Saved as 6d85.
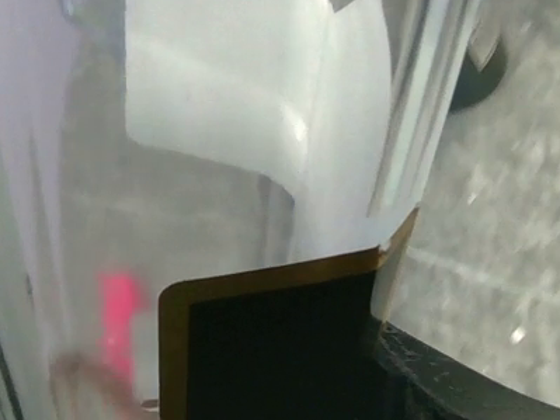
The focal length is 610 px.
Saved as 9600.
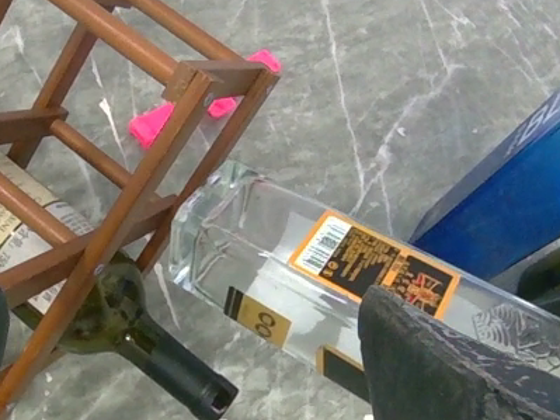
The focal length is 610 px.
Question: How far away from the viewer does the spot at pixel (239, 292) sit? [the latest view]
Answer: 30.8 cm

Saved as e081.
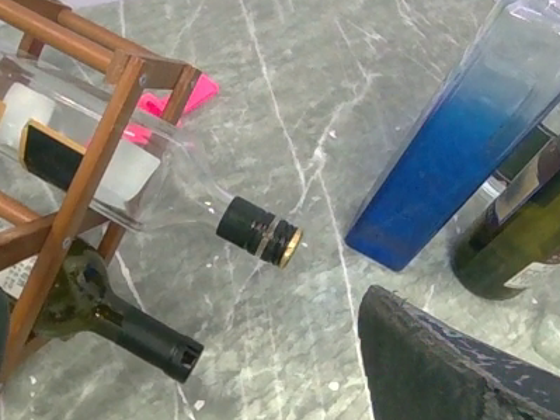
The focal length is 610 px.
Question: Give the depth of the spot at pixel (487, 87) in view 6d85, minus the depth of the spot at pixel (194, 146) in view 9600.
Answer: -7.3 cm

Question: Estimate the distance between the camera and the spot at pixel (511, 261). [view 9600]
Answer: 45.5 cm

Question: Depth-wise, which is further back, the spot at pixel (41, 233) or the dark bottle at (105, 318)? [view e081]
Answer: the dark bottle at (105, 318)

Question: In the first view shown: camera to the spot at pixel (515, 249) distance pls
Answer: 40.5 cm

